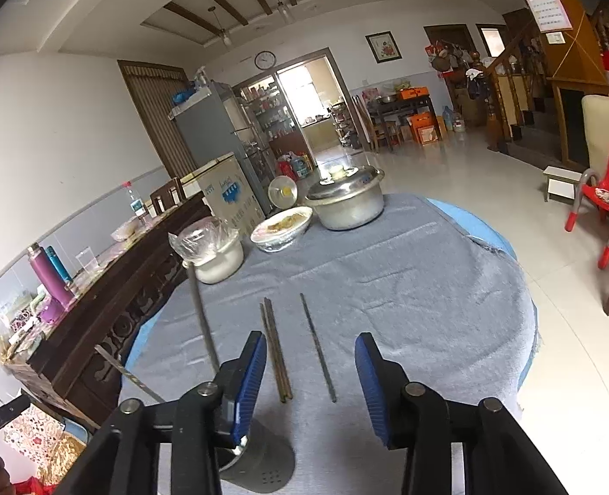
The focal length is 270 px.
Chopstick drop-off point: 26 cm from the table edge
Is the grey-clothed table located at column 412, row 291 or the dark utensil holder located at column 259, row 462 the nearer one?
the dark utensil holder

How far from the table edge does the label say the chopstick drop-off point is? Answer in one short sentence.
The label puts the drop-off point 26 cm from the table edge.

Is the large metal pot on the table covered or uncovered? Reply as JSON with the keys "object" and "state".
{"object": "large metal pot", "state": "covered"}

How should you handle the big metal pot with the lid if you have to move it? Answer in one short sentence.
Keep it level and grip it firmly so that the lid doesn't slide off and nothing inside spills.

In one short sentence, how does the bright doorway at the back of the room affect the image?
The light coming through the doorway is so strong that the area around the window there looks washed out.

